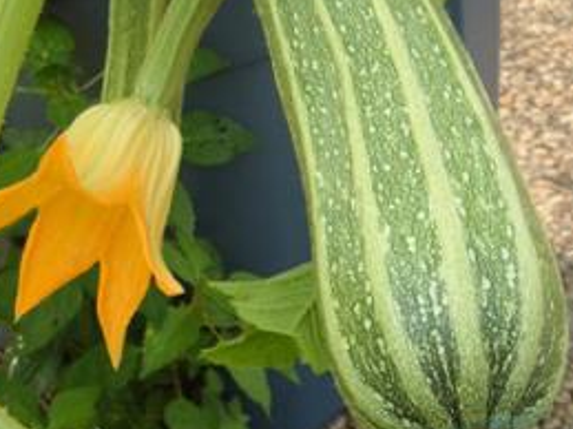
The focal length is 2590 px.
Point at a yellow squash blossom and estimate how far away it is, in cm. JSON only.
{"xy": [96, 211], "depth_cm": 96.3}
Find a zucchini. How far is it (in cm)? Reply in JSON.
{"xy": [374, 107], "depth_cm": 93.4}
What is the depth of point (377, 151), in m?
0.923
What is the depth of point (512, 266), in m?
0.899
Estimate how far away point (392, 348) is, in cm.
89.3
